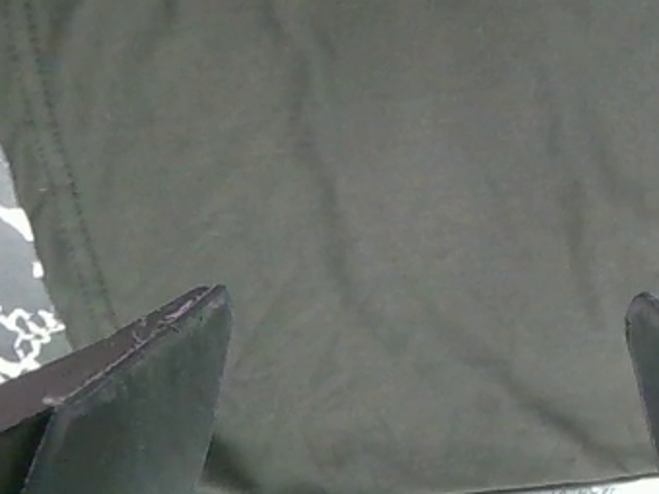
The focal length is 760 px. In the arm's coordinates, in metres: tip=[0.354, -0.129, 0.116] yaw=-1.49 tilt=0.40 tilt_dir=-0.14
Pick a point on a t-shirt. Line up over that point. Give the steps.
T-shirt: pixel (451, 45)
Going straight down, the gripper lands at: (405, 119)
Error right in the picture ~ 0.015 m
Error up in the picture ~ 0.024 m
Picture right, in the arm's axes = (cos(yaw), sin(yaw)) = (cos(-1.49), sin(-1.49)) = (0.081, -0.997)
Picture up, in the arm's axes = (-sin(yaw), cos(yaw)) = (0.997, 0.081)
Move = error right * picture right + error up * picture up = 0.015 * (0.081, -0.997) + 0.024 * (0.997, 0.081) = (0.025, -0.013) m
New position = tip + move = (0.354, -0.129) + (0.025, -0.013) = (0.379, -0.142) m
Distance to move = sqrt(0.025**2 + (-0.013)**2) = 0.028 m
Lined up already (within 0.02 m)? 0.028 >= 0.02, so no
